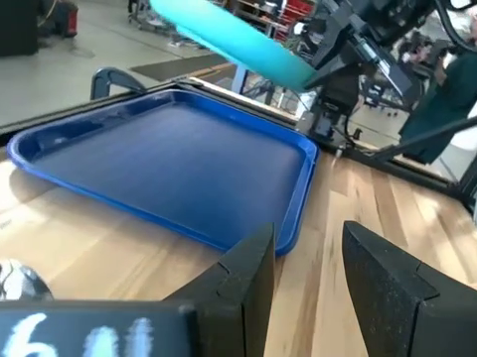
forward gripper travel left to the tray @ (167,154) (m) ... 0.385
sideways move to the tray @ (167,154) (m) ... 0.191 to the left
